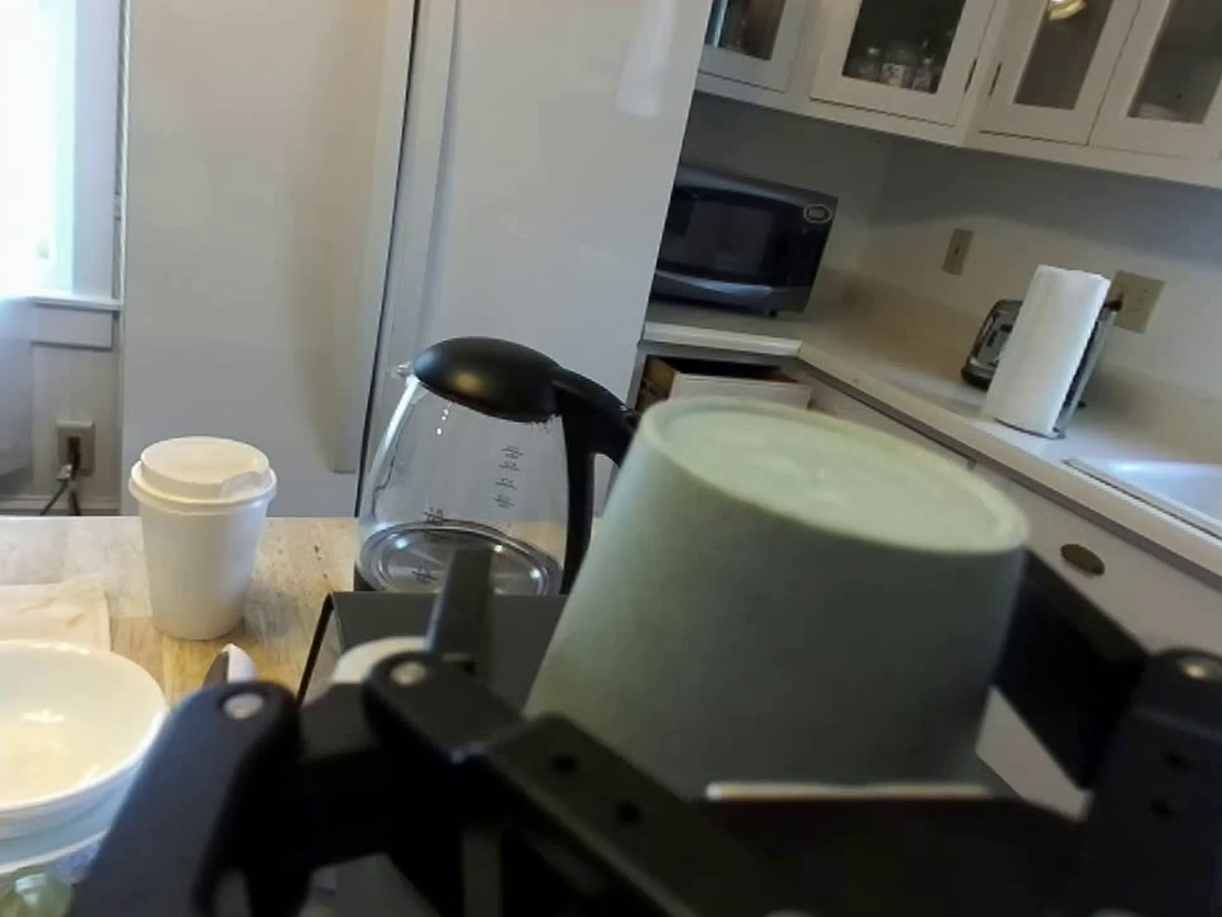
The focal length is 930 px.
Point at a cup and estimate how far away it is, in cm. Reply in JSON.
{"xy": [199, 475], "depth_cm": 59.7}
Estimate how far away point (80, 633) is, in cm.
60.4
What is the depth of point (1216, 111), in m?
1.70
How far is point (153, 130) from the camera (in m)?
1.41
